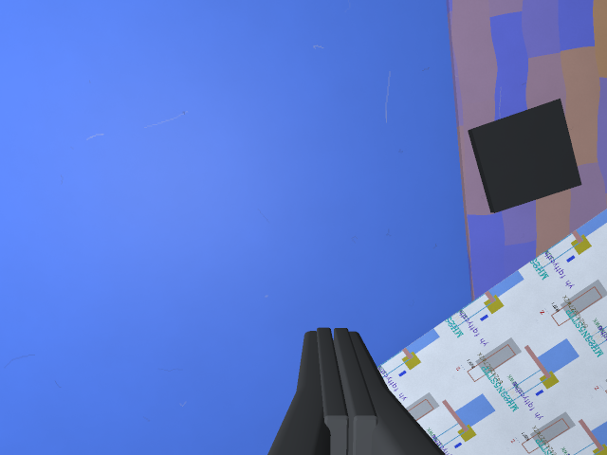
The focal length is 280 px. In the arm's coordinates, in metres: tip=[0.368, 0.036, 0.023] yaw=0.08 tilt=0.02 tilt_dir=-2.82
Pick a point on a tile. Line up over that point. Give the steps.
Tile: pixel (524, 156)
Going straight down, the gripper lands at: (322, 282)
Offset right in the picture: about 0.120 m
Offset up in the picture: about 0.081 m
Picture right, in the arm's axes = (cos(yaw), sin(yaw)) = (cos(0.08), sin(0.08)) = (0.997, 0.080)
Picture up, in the arm's axes = (-sin(yaw), cos(yaw)) = (-0.080, 0.997)
Move = offset right * picture right + offset up * picture up = 0.120 * (0.997, 0.080) + 0.081 * (-0.080, 0.997) = (0.113, 0.090) m
Target = tip + move = (0.368, 0.036) + (0.113, 0.090) = (0.481, 0.126) m
Distance to move = sqrt(0.113^2 + 0.090^2) = 0.144 m
Lined up already (within 0.02 m)? 0.144 >= 0.02, so no
